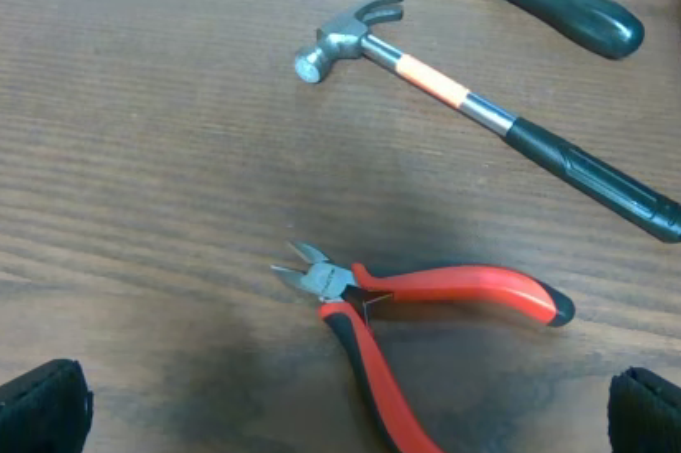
wrist-cam fingertip alignment to the screwdriver: right: 11.5 centimeters, up: 3.9 centimeters
TCP approach offset of the red pliers: 9.0 centimeters
end effector to the screwdriver axial: 20.0 centimeters
the red pliers offset left or right of the gripper: left: 0.2 centimeters
